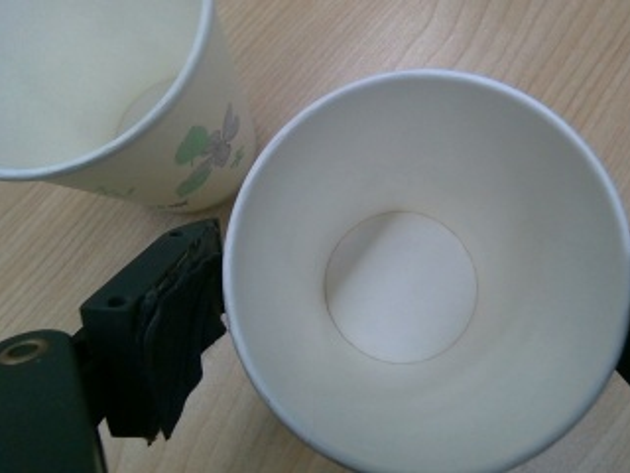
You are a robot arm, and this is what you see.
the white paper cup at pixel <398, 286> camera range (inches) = 5.9
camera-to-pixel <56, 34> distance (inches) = 5.1
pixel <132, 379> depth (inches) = 2.7
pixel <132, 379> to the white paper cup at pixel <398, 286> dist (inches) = 3.9
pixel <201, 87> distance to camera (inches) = 3.7
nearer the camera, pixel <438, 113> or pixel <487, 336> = pixel <438, 113>
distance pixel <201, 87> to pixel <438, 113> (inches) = 2.0
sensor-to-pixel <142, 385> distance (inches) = 2.7
